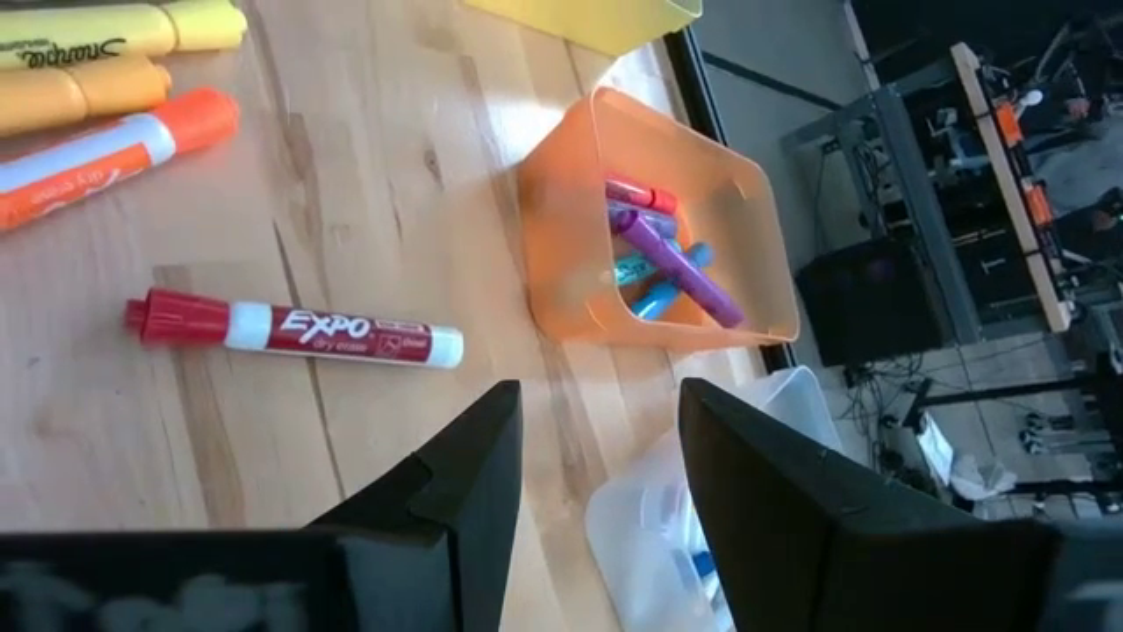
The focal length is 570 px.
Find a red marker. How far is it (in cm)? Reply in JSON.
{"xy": [172, 318], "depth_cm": 18.0}
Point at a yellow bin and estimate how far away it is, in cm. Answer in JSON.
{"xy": [606, 28], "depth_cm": 38.5}
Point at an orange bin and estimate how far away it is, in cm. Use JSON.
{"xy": [615, 137], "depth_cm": 33.1}
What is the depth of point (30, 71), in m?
0.174
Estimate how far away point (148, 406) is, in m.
0.182
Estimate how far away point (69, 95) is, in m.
0.177
